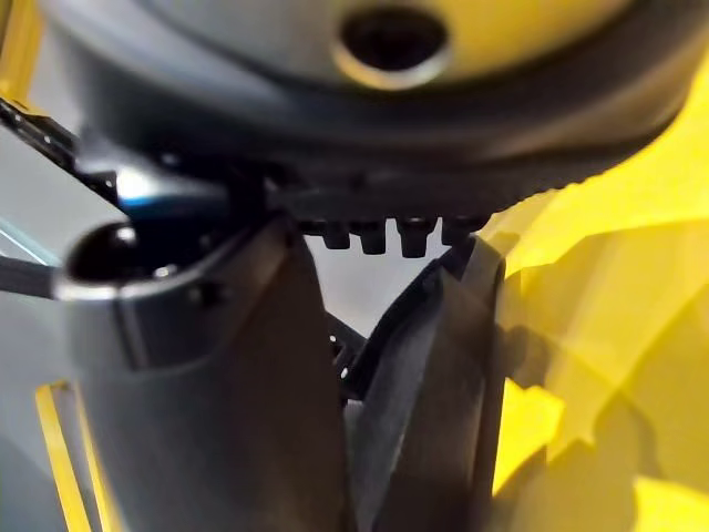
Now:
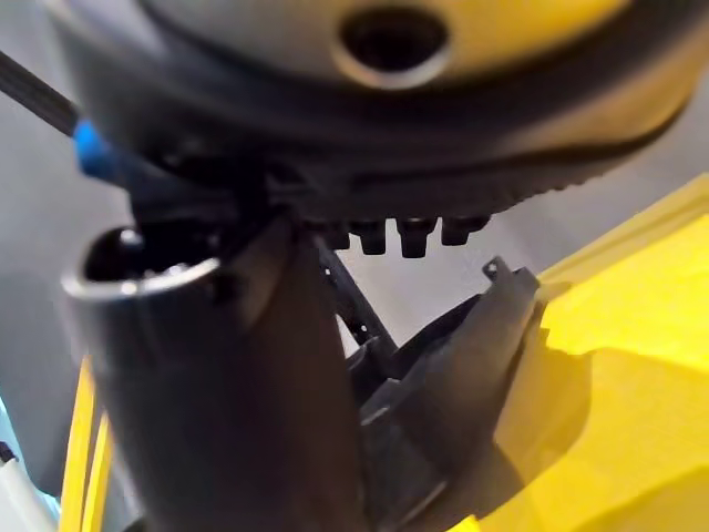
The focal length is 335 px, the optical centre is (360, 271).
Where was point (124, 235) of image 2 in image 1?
on the gripper
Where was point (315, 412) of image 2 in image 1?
on the gripper
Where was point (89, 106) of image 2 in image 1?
on the gripper
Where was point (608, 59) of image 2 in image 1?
on the gripper
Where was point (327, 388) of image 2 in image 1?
on the gripper
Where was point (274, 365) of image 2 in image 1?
on the gripper
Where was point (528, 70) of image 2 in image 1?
on the gripper
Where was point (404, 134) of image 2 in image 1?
on the gripper
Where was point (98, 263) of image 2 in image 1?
on the gripper
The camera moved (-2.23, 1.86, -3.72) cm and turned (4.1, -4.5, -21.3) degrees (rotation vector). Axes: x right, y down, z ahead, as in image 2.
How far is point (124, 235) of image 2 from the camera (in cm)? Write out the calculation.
Same point in image 1: it moves with the camera, so can't triangulate
Depth by eye ≈ 6.0 cm
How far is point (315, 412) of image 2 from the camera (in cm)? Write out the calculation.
Same point in image 1: it moves with the camera, so can't triangulate
Depth by eye ≈ 6.6 cm
